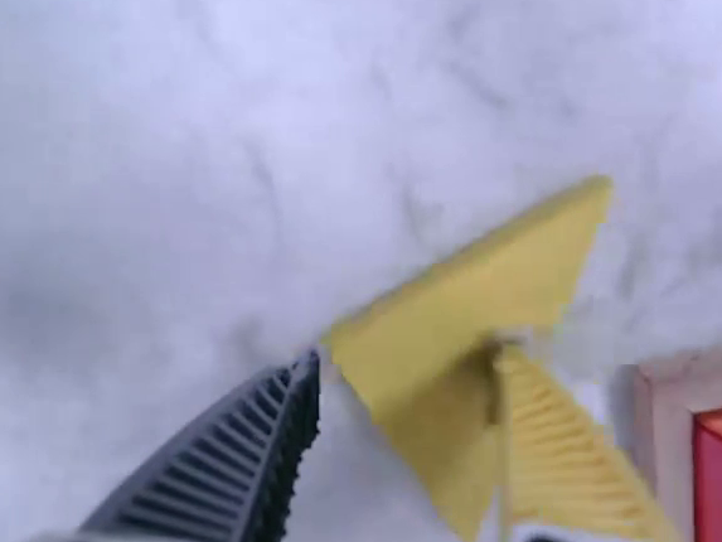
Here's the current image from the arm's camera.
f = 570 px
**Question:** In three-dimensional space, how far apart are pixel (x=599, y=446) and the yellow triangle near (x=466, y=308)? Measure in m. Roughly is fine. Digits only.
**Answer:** 0.03

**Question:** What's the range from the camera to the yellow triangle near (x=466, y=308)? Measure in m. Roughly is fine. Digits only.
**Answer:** 0.12

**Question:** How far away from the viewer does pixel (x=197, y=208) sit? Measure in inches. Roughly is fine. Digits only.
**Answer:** 5

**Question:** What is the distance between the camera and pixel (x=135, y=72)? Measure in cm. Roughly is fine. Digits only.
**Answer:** 11

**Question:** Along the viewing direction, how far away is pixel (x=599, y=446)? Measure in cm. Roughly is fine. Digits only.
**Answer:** 10

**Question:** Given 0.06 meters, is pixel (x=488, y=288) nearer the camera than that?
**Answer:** No.

